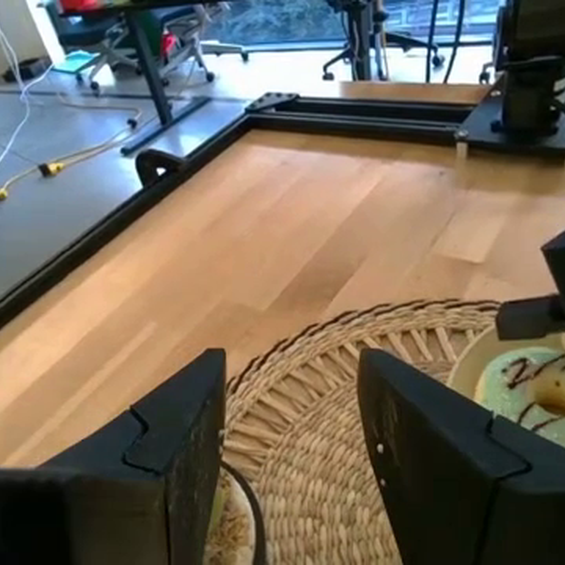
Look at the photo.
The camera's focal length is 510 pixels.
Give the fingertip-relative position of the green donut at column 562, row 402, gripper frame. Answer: right: 17 centimeters; down: 10 centimeters; forward: 15 centimeters
